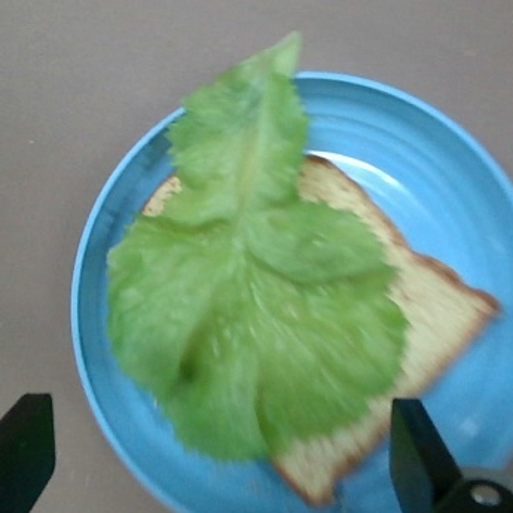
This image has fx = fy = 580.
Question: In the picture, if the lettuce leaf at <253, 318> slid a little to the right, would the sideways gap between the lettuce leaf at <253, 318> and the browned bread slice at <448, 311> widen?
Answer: no

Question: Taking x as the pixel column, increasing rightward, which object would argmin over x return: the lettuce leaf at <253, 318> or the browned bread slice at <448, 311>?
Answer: the lettuce leaf

